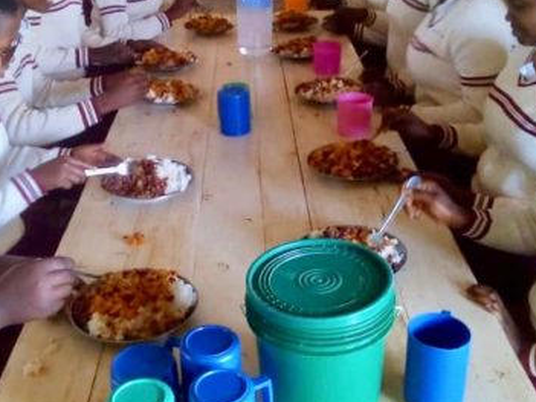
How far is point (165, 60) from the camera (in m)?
2.457
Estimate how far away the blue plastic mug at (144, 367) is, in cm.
92.9
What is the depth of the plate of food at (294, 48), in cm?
256.2
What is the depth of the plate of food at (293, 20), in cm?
295.3
